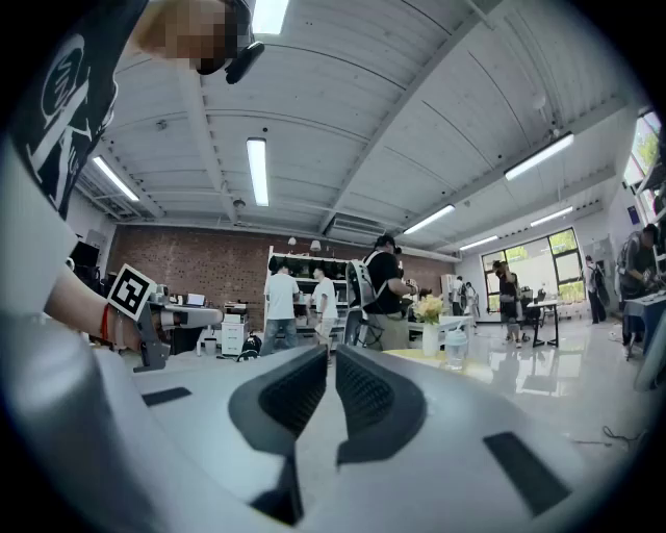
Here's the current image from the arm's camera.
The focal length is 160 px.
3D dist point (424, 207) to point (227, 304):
4.41 m
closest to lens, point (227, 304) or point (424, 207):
point (227, 304)
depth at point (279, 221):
3.60 m
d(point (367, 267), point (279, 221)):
2.96 m
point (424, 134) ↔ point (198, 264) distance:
4.59 m
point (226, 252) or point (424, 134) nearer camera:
point (424, 134)
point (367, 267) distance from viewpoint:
1.41 m
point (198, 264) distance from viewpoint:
2.77 m
